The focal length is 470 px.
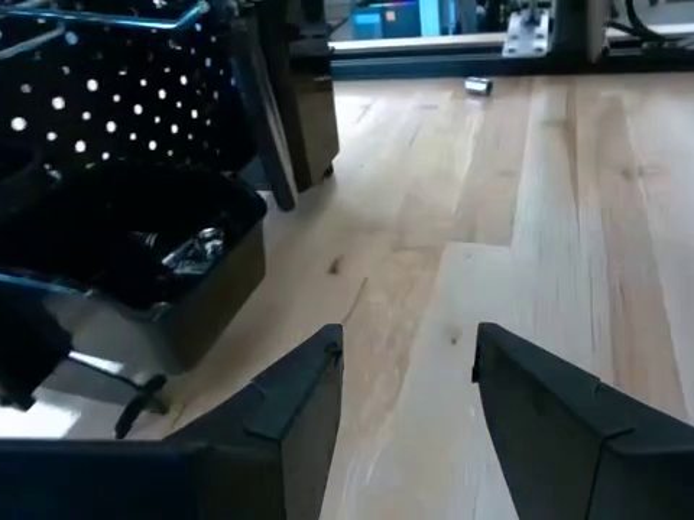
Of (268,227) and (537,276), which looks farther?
(268,227)

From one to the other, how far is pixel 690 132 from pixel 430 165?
226 millimetres

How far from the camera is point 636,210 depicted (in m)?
0.318

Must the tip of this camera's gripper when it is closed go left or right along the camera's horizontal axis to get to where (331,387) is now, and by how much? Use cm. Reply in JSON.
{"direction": "left", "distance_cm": 1.9}

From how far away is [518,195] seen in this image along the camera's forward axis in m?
0.354

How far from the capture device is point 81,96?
268 mm

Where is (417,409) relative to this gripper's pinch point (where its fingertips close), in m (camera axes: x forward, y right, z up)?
(0.119, 0.018, -0.054)

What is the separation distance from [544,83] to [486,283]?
13.46 inches

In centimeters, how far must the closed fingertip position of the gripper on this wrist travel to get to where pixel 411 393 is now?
13.7

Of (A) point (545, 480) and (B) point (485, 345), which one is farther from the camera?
(B) point (485, 345)

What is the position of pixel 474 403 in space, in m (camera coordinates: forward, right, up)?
(0.225, 0.063, -0.070)

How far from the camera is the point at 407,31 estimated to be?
7.027ft

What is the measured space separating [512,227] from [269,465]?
304 millimetres

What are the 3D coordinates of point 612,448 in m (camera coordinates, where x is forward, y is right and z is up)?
(0.055, 0.033, -0.023)

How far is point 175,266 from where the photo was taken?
25.4 cm

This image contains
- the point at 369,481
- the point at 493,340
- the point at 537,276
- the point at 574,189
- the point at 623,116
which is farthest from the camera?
the point at 623,116

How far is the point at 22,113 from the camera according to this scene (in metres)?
0.239

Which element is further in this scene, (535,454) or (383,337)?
(383,337)

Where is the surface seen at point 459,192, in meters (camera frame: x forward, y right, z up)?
(0.372, 0.090, 0.054)

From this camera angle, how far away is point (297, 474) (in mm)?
64

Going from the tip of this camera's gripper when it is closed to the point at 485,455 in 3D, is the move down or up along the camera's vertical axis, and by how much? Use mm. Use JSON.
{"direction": "down", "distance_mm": 67}

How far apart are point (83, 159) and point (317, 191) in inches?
7.31

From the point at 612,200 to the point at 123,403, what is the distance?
346 millimetres

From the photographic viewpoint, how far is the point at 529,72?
1.762 ft

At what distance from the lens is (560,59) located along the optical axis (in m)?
0.520

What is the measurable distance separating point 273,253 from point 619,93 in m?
0.392

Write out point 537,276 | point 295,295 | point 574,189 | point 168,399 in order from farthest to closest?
point 574,189, point 295,295, point 537,276, point 168,399
